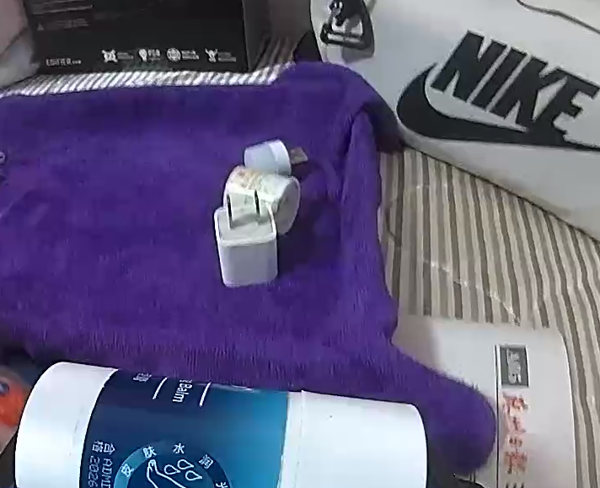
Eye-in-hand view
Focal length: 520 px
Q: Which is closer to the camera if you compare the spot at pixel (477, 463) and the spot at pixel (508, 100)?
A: spot at pixel (477, 463)
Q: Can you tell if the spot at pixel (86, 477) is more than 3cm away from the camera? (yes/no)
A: yes
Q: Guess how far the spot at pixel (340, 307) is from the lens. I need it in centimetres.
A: 20.4
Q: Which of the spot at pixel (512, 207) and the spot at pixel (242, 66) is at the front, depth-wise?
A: spot at pixel (512, 207)
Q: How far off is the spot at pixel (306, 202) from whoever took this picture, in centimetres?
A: 28.9
